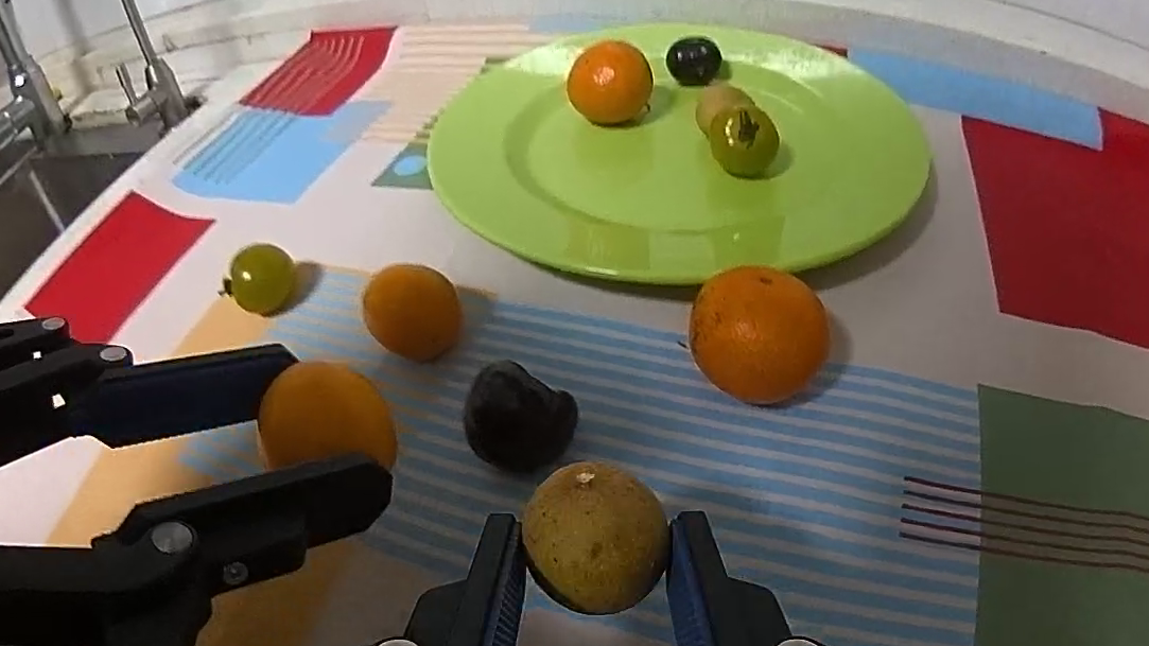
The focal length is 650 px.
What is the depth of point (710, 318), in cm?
17.9
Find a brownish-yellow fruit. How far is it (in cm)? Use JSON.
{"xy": [596, 536], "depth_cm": 10.9}
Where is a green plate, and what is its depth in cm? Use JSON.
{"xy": [852, 220], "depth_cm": 22.0}
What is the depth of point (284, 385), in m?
0.131
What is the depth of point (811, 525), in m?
0.164
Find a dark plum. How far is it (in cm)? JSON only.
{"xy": [517, 418], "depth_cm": 16.8}
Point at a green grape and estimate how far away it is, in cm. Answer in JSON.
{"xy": [263, 277], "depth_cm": 22.7}
